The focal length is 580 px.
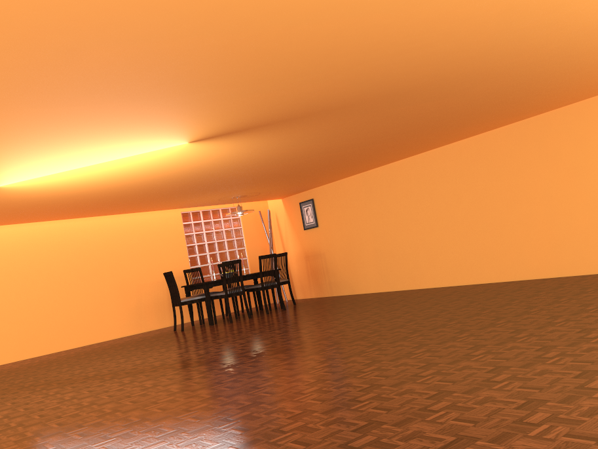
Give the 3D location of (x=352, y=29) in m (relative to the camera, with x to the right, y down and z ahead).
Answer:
(0.26, -0.95, 2.82)

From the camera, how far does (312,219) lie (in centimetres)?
923

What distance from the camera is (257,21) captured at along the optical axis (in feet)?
8.34

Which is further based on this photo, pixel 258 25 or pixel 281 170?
pixel 281 170

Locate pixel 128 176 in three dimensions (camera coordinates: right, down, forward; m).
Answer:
(-1.62, -0.45, 5.53)

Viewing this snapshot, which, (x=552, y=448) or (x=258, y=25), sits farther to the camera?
(x=258, y=25)

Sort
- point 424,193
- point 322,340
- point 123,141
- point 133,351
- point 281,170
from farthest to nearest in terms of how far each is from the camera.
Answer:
point 424,193 > point 281,170 > point 133,351 > point 322,340 > point 123,141

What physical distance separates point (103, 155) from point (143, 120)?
35.8 inches

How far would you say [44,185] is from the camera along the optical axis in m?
5.27

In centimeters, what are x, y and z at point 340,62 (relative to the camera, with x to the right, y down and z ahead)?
(23, -91, 329)

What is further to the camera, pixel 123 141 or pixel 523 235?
pixel 523 235

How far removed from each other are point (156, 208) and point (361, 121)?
4170 mm

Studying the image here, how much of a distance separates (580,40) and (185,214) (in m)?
6.69

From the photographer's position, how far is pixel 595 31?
3.54 metres

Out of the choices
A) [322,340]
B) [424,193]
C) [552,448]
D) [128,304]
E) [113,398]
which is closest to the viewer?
[552,448]

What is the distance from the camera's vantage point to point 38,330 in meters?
7.69

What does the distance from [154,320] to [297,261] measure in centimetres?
250

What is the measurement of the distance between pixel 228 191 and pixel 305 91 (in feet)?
13.5

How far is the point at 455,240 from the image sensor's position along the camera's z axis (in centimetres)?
709

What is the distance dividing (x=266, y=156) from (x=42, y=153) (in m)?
2.20

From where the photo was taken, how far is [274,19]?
2554mm

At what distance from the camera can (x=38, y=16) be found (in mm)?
2168

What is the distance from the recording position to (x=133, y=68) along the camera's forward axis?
284 cm
